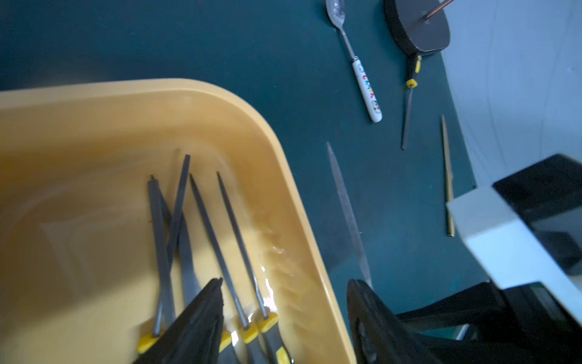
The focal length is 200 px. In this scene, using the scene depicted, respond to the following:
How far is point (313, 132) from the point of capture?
0.740 feet

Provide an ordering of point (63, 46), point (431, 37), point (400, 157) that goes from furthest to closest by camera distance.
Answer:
point (431, 37)
point (400, 157)
point (63, 46)

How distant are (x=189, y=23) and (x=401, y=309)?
372 millimetres

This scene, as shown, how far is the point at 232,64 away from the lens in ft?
0.619

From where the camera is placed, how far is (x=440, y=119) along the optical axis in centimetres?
39.3

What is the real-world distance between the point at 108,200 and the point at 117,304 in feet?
0.195

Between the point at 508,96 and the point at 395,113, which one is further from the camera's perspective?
the point at 508,96

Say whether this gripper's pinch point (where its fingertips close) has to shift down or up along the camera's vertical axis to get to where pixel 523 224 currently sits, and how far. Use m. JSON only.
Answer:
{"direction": "up", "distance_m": 0.033}

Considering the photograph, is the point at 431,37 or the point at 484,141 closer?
the point at 431,37

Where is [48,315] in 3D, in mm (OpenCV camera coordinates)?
(-127, 68, 107)

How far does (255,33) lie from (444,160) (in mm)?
383

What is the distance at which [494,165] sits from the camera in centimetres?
44.1

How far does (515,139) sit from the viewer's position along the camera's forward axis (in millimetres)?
407

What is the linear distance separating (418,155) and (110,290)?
1.298 ft

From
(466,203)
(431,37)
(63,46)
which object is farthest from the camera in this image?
(431,37)

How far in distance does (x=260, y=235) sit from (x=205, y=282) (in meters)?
0.050

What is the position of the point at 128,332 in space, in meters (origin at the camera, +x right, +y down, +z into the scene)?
(-0.097, 0.088, 0.123)

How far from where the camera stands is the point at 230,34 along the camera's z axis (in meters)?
0.191

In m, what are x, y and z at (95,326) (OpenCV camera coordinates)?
(-0.111, 0.079, 0.116)

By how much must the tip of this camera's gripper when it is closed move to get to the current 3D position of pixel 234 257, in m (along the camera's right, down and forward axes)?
(-0.043, 0.008, 0.065)

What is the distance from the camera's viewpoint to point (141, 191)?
0.448 feet

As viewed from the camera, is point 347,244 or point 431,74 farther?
point 431,74

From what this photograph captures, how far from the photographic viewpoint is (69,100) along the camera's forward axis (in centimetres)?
7.8

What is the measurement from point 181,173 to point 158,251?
0.167ft

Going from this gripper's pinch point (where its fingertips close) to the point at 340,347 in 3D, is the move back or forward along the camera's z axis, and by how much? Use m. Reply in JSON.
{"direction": "forward", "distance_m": 0.033}

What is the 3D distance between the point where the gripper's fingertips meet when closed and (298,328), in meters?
0.095

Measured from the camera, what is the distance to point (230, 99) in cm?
10.9
